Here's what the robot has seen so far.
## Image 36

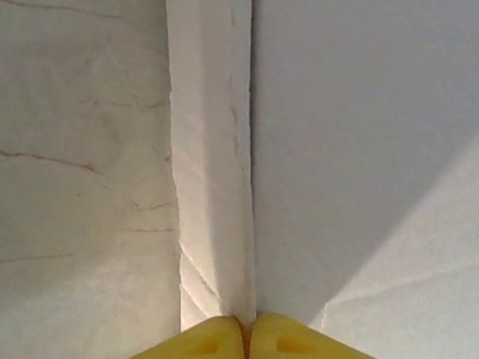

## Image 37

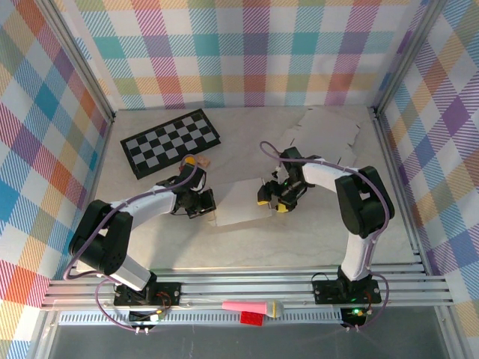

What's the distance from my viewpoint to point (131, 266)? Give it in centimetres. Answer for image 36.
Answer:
Roughly 11.1 cm.
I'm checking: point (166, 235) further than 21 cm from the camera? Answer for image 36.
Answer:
No.
